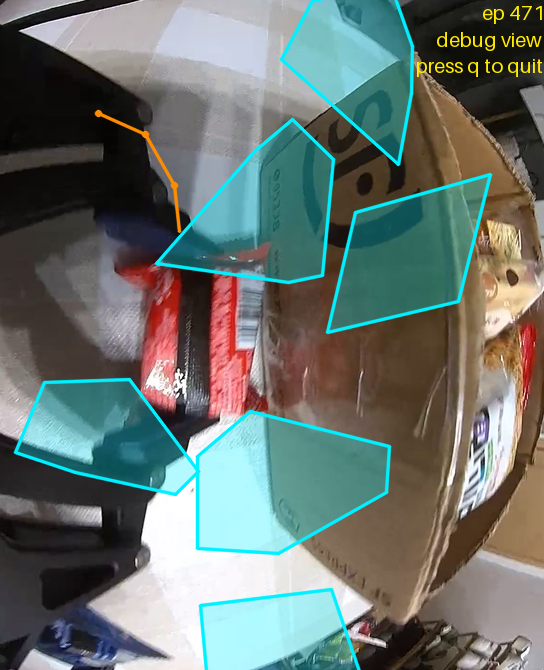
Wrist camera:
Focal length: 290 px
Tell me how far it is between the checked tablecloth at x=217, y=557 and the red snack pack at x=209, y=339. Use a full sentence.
The distance from the checked tablecloth at x=217, y=557 to the red snack pack at x=209, y=339 is 0.112 m.
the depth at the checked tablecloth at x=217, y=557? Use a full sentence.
The distance between the camera and the checked tablecloth at x=217, y=557 comes out to 0.114 m.
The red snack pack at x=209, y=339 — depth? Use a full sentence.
The range from the camera to the red snack pack at x=209, y=339 is 0.097 m.
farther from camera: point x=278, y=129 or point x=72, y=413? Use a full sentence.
Comparing point x=278, y=129 with point x=72, y=413, the object at greater depth is point x=278, y=129.
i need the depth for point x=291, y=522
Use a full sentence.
The z-distance from the camera to point x=291, y=522 is 0.121 m.
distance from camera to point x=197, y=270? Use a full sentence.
The scene depth at point x=197, y=270 is 0.096 m.
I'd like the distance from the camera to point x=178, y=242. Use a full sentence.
The range from the camera to point x=178, y=242 is 0.087 m.
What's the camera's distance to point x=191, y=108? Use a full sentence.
Looking through the camera, point x=191, y=108 is about 0.121 m away.
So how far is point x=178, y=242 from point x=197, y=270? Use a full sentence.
Taking depth into account, point x=178, y=242 and point x=197, y=270 are 0.013 m apart.
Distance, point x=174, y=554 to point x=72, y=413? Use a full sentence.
The distance from point x=174, y=554 to point x=72, y=413 is 0.080 m.
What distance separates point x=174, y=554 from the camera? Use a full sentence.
The camera is separated from point x=174, y=554 by 0.103 m.
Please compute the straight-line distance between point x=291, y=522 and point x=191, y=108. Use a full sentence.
As the crow flies, point x=291, y=522 to point x=191, y=108 is 0.224 m.
